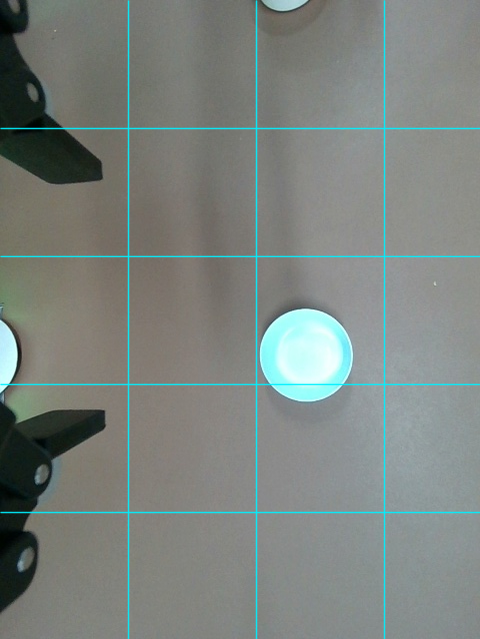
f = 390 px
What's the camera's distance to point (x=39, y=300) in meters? It's about 0.685 meters away.
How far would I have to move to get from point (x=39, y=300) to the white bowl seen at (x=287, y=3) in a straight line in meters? ~0.617 meters
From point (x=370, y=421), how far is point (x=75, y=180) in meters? Around 0.472 meters, point to point.
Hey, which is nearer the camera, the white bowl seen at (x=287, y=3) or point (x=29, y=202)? Should be the white bowl seen at (x=287, y=3).
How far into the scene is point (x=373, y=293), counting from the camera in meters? 0.520 meters from the camera.
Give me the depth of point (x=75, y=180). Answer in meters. 0.148 meters or so.
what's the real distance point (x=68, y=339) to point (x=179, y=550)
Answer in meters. approx 0.382 meters
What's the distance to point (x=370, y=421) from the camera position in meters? About 0.511 meters from the camera.
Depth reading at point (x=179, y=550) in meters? I'd estimate 0.578 meters.
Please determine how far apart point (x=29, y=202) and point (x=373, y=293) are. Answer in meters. Just about 0.624 meters.
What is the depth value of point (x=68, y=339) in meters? Roughly 0.661 meters.
